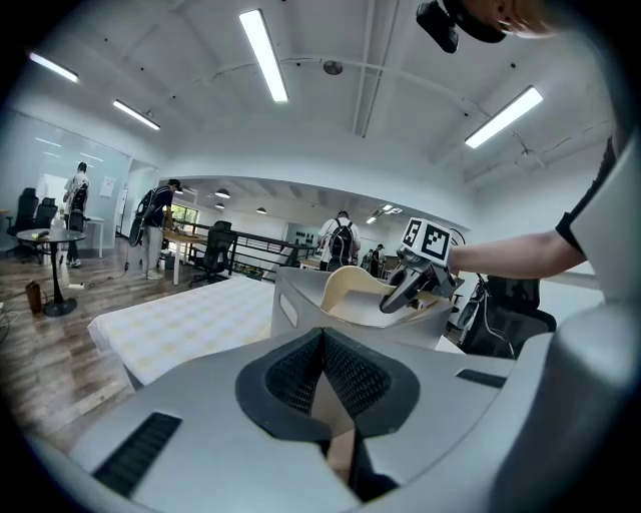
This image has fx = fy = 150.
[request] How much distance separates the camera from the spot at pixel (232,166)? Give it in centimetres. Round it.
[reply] 317 cm
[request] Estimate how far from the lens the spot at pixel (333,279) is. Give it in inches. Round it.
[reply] 11 in
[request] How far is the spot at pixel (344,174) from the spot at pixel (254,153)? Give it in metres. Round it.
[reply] 2.22 m
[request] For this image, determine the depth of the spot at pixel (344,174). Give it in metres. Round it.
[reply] 3.02 m
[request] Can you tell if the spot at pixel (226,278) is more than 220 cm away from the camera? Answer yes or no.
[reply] Yes
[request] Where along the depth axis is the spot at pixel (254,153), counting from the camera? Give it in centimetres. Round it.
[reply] 310 cm
